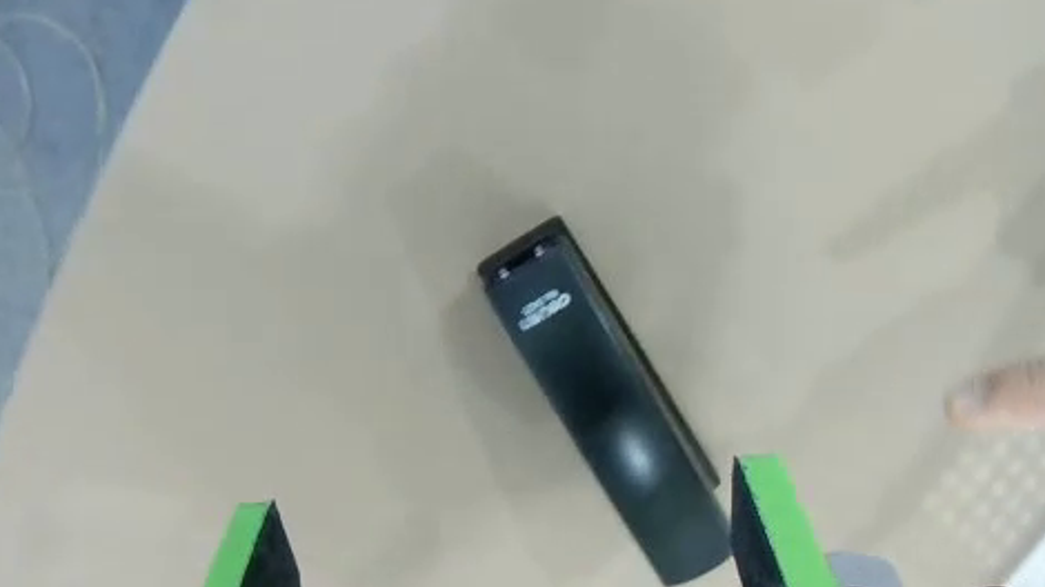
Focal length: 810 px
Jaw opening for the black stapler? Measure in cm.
Just about 3.1 centimeters.
